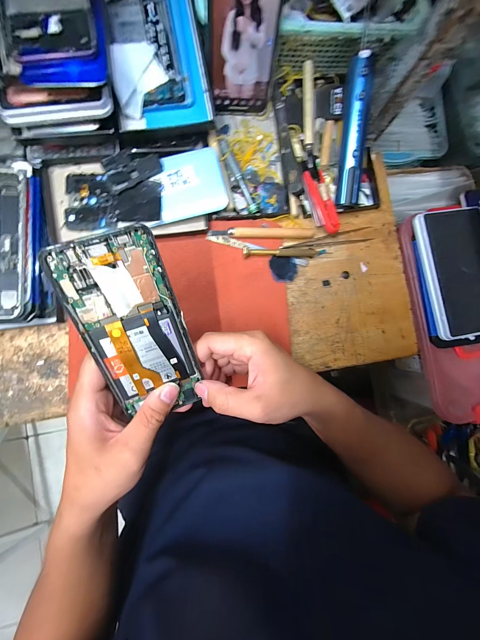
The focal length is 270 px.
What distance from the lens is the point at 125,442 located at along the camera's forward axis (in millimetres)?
213

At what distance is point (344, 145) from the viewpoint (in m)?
0.318

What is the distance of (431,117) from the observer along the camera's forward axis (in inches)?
19.14

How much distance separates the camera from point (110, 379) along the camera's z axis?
0.219m

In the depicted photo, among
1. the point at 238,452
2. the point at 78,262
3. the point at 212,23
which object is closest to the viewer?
the point at 78,262

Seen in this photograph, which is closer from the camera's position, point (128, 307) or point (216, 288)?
point (128, 307)

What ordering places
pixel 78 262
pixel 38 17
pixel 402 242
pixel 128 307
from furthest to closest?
pixel 402 242
pixel 38 17
pixel 128 307
pixel 78 262

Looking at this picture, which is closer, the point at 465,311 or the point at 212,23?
the point at 212,23

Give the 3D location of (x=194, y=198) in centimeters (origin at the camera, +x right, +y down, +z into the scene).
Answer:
(-5.3, -14.2, 31.0)

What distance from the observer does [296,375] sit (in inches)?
9.59

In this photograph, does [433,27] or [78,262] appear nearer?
[78,262]

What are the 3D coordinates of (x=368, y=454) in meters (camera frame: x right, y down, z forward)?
(0.141, 0.147, 0.291)

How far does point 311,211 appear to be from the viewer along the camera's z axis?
333mm

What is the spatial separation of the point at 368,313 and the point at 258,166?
0.236 metres

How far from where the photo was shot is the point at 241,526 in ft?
0.879

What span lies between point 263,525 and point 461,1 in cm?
49.1

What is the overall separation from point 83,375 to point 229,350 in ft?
0.391

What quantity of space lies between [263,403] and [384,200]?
12.67 inches

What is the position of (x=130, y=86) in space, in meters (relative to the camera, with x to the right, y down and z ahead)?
(-0.113, -0.240, 0.274)

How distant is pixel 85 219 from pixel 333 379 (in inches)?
33.65

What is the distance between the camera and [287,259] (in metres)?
0.335

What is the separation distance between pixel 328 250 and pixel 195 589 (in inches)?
14.61

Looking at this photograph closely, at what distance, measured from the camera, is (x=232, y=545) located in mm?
252
